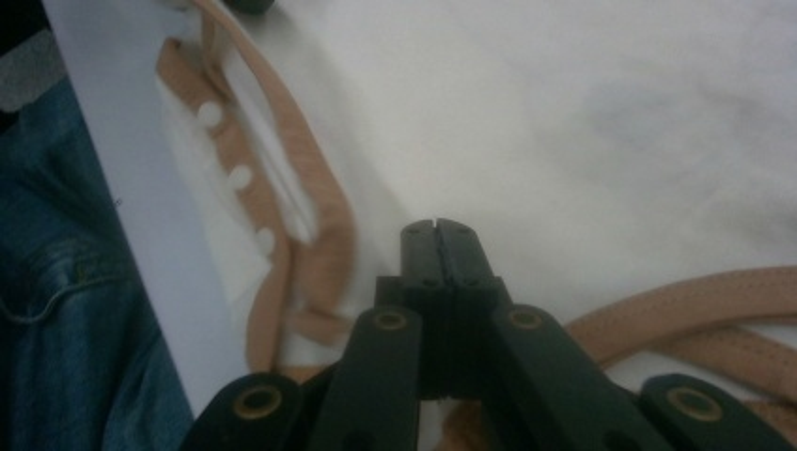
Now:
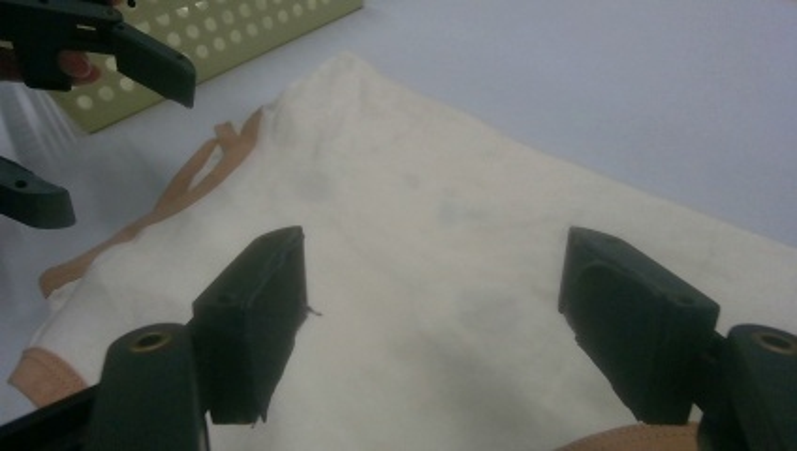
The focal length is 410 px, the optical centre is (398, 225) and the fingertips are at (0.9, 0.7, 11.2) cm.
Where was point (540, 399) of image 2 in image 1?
[677, 223]
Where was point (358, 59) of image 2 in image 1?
out of view
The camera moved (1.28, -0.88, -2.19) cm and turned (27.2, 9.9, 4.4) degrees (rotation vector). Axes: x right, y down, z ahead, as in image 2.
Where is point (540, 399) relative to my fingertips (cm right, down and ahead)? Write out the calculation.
In image 1: (677, 223)
Lens distortion: small
Without the rotation = (677, 223) rotated by (-27.2, -9.9, -4.4) degrees = (611, 403)
Shift in x = 611 - 540 = 71 px
Pixels from centre = 611 - 398 = 213 px
Depth = (focal length × move right - pixels from centre × move ahead) / shift = (410 × 1.28 - 213 × (-2.19)) / 71 = (524.8 - (-466.47)) / 71 = 991.27 / 71 = 14.0 cm
Right of the camera = (x - centre x) × depth / focal length = (540 - 398) × 14.0 / 410 = 4.8 cm
Down from the camera = (y - centre y) × depth / focal length = (399 - 225) × 14.0 / 410 = 5.9 cm
Offset = (right, down, depth) - fingertips = (4.8, 5.9, 14.0) - (0.9, 0.7, 11.2) = (3.9, 5.2, 2.8) cm
Would the fingertips close on that exact spot? no
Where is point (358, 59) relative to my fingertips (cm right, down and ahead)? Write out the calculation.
In image 1: out of view, so can't triangulate
Depth by eye ≈ 31.9 cm
Right of the camera = (x - centre x) × depth / focal length = (358 - 398) × 31.9 / 410 = -3.1 cm
Down from the camera = (y - centre y) × depth / focal length = (59 - 225) × 31.9 / 410 = -12.9 cm
Offset = (right, down, depth) - fingertips = (-3.1, -12.9, 31.9) - (0.9, 0.7, 11.2) = (-4.0, -13.6, 20.7) cm
Would the fingertips close on that exact spot? no
